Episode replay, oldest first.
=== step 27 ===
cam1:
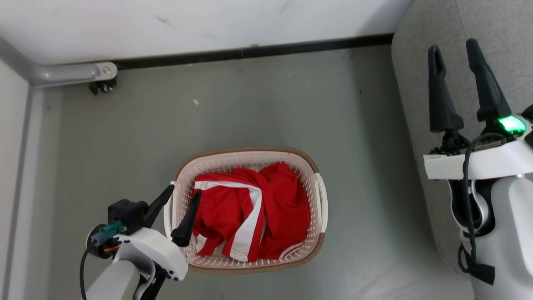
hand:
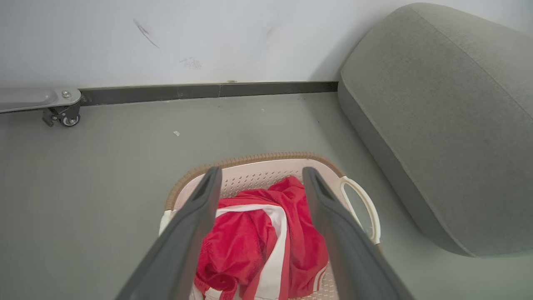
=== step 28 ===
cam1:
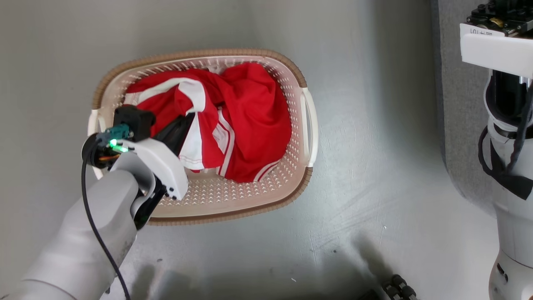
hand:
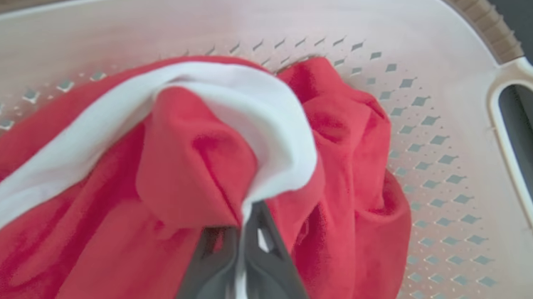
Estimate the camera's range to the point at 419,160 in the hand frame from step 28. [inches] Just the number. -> 7.6
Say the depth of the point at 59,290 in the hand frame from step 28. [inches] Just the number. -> 4.7
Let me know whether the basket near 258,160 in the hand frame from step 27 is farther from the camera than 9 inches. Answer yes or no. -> yes
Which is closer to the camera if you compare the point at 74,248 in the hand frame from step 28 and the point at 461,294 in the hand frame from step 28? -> point at 74,248 in the hand frame from step 28
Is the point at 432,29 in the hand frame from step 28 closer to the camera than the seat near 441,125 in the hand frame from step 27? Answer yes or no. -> yes
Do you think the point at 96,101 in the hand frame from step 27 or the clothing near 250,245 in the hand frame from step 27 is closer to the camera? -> clothing near 250,245 in the hand frame from step 27
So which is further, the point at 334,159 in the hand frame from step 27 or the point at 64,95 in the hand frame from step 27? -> point at 334,159 in the hand frame from step 27
